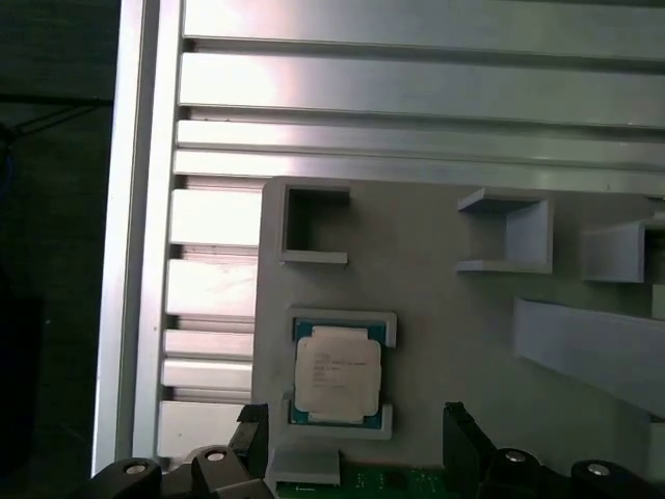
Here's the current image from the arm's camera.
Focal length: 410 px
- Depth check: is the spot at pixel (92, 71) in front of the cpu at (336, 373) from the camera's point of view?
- no
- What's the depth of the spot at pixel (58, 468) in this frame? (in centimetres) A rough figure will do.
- 105 cm
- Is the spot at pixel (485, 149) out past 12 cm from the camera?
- yes
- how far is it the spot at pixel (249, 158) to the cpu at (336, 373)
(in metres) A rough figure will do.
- 0.13 m
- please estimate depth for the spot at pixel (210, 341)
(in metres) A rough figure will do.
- 0.23 m
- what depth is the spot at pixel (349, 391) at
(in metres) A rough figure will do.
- 0.21 m
